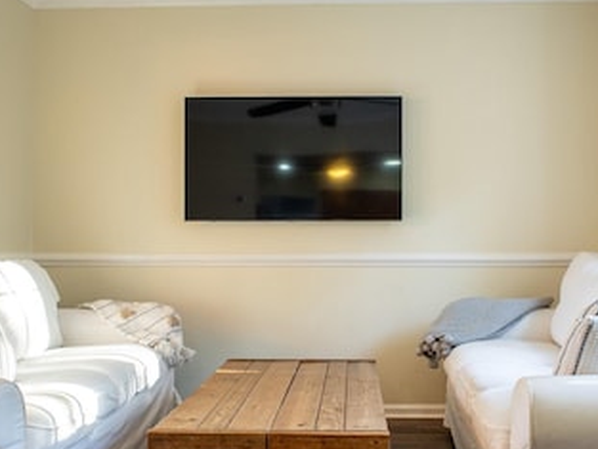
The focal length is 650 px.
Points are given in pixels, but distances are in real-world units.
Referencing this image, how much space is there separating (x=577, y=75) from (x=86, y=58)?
9.31 feet

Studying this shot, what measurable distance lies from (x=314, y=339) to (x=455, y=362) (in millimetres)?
1022

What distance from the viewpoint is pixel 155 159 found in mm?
3864

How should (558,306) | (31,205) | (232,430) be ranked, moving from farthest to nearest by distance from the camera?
(31,205) → (558,306) → (232,430)

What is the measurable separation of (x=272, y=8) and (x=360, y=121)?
0.84 metres

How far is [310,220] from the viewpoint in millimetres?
3762

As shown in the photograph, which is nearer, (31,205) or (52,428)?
(52,428)

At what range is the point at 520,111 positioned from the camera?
378 centimetres

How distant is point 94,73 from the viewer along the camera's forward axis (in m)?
3.92

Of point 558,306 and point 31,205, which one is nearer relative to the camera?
point 558,306

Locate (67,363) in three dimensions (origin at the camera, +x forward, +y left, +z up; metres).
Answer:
(2.70, 0.97, -0.59)

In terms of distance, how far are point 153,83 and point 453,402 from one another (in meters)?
2.44

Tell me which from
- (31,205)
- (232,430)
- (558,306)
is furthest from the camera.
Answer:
(31,205)

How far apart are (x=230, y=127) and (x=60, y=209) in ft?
3.75

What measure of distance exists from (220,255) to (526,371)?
6.27 feet

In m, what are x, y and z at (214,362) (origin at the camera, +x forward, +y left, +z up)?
(3.83, 0.50, -0.82)

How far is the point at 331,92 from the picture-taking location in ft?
12.5

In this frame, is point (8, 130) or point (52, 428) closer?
point (52, 428)

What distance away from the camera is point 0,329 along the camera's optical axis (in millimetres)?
2485

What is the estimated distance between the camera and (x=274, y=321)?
3.80 metres

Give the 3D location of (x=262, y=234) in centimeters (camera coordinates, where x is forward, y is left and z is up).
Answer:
(381, 21, -6)

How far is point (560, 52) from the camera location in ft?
12.4

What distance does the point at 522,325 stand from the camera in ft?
11.0
